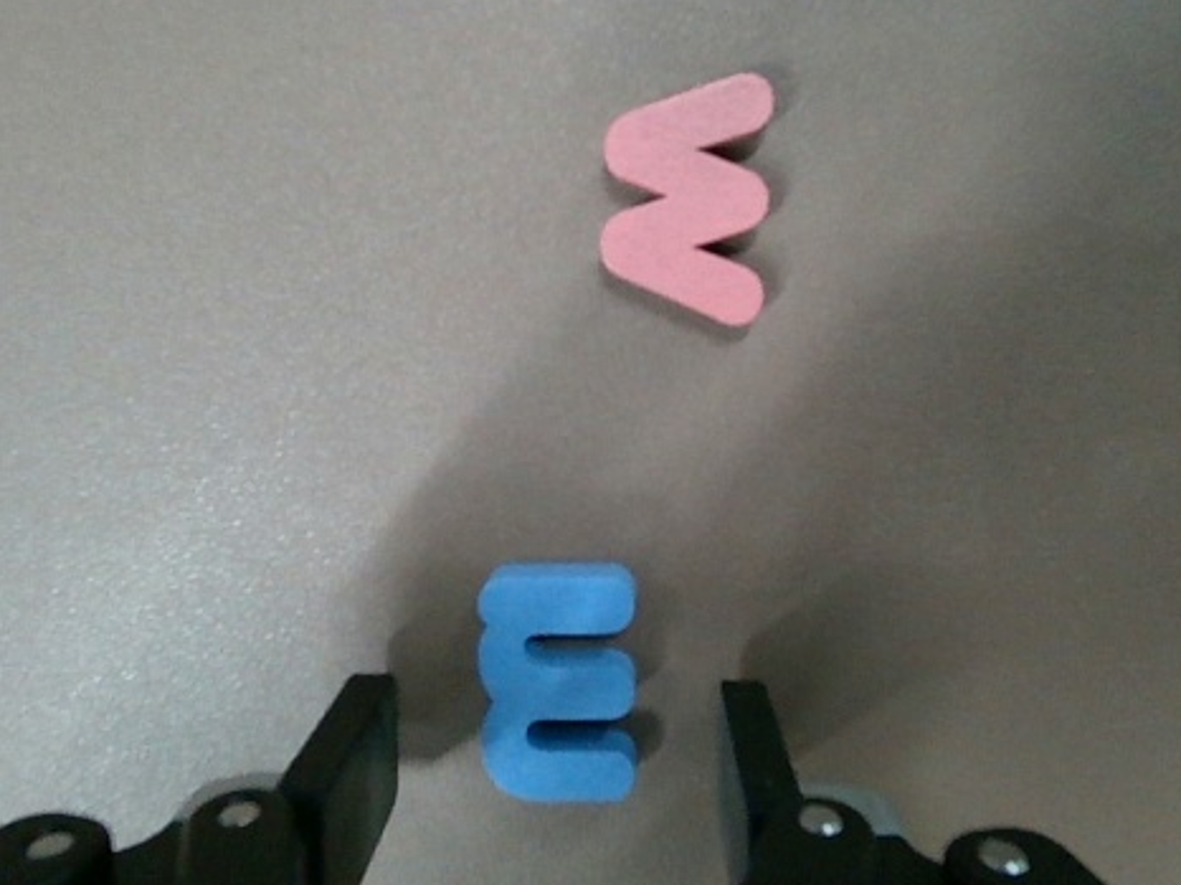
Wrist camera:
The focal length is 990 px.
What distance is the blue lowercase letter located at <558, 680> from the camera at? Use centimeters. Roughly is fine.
15 centimeters.
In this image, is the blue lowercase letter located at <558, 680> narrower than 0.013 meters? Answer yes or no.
No.
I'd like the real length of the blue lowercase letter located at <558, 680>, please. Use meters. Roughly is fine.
0.04 meters.
